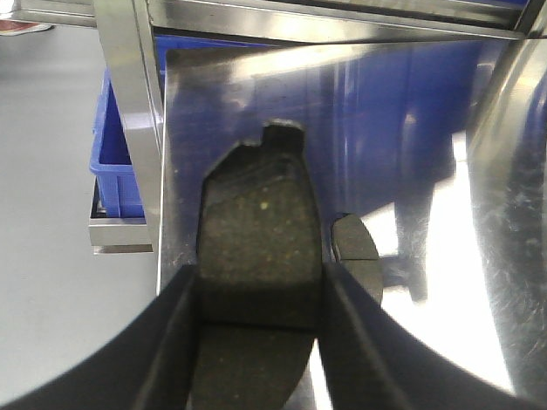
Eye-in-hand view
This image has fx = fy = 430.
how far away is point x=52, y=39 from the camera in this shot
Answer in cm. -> 212.0
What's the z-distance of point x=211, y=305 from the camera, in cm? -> 11.1
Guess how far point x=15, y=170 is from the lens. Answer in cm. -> 151.0
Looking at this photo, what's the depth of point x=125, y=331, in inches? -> 3.5
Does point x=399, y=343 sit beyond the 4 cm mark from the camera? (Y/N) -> Y.
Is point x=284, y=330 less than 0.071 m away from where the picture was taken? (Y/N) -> N.
